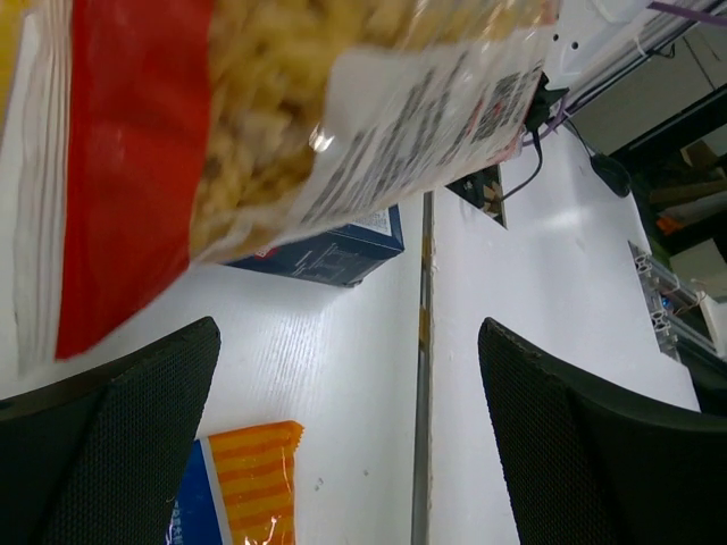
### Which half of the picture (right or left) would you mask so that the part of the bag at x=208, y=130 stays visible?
right

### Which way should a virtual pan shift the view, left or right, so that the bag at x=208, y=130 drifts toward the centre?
left

